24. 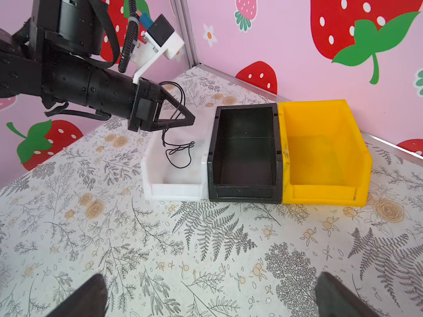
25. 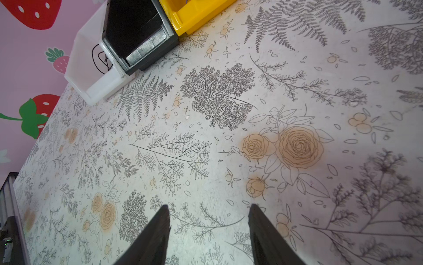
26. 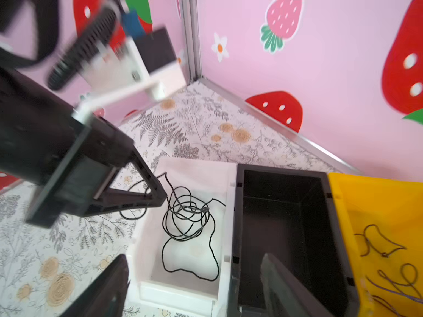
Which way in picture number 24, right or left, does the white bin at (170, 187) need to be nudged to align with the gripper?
right
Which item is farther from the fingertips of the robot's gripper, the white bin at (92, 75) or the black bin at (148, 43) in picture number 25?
the white bin
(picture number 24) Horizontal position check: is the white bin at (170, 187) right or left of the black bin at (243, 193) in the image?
left
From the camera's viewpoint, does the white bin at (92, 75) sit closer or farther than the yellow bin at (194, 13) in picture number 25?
farther
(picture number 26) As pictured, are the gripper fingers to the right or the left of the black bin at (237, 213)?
left
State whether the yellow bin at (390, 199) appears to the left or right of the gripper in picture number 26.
right
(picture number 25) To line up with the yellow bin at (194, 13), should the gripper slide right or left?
left
